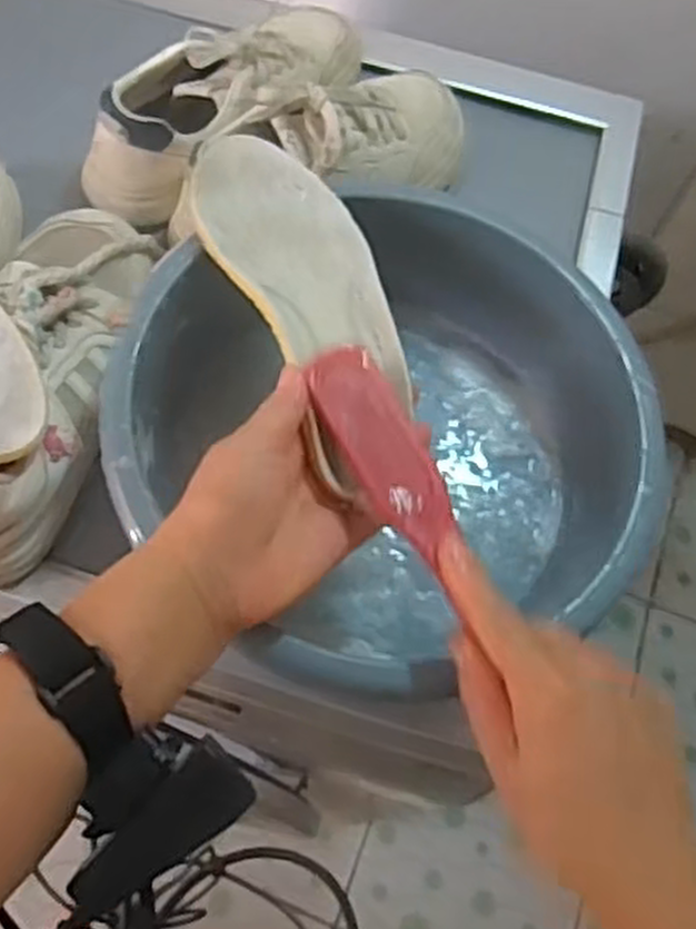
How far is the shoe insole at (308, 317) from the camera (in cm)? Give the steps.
Edges: (189, 174), (354, 503)
Physical span across the view ≈ 19.9 cm
Span in pixels = √((354 − 189)² + (503 − 174)²) = 368 px
Focal length ≈ 890 px
Depth = focal length × physical span ÷ span in pixels = 890 × 19.9 ÷ 368 = 48.1 cm
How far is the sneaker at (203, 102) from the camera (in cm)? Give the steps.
Edges: (87, 203), (333, 12)
Physical span across the view ≈ 22.8 cm
Span in pixels = √((333 − 87)² + (203 − 12)²) = 311 px
Depth = focal length × physical span ÷ span in pixels = 890 × 22.8 ÷ 311 = 65.2 cm
